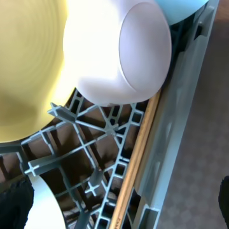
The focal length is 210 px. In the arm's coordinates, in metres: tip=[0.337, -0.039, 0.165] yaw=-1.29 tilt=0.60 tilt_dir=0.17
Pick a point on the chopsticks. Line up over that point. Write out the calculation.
Chopsticks: at (138, 152)
Going straight down, the gripper lands at: (112, 160)
Error right in the image ≈ 0.029 m
Error up in the image ≈ 0.010 m
Image right, in the arm's axes = (cos(yaw), sin(yaw)) = (cos(-1.29), sin(-1.29)) = (0.277, -0.961)
Image up, in the arm's axes = (-sin(yaw), cos(yaw)) = (0.961, 0.277)
Move = error right × image right + error up × image up = 0.029 × (0.277, -0.961) + 0.010 × (0.961, 0.277) = (0.018, -0.025) m
Target = tip + move = (0.337, -0.039) + (0.018, -0.025) = (0.355, -0.064) m
Length of the move = √(0.018² + (-0.025)²) = 0.031 m
Lined up already (within 0.02 m)? 0.031 ≥ 0.02, so no
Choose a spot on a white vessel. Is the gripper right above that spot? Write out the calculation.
White vessel: at (116, 51)
Going straight down, the gripper lands at: (112, 160)
Error right in the image ≈ -0.001 m
Error up in the image ≈ 0.093 m
Image right, in the arm's axes = (cos(yaw), sin(yaw)) = (cos(-1.29), sin(-1.29)) = (0.277, -0.961)
Image up, in the arm's axes = (-sin(yaw), cos(yaw)) = (0.961, 0.277)
Move = error right × image right + error up × image up = -0.001 × (0.277, -0.961) + 0.093 × (0.961, 0.277) = (0.089, 0.027) m
Target = tip + move = (0.337, -0.039) + (0.089, 0.027) = (0.426, -0.012) m
Length of the move = √(0.089² + 0.027²) = 0.093 m
Lined up (within 0.02 m)? 0.093 ≥ 0.02, so no
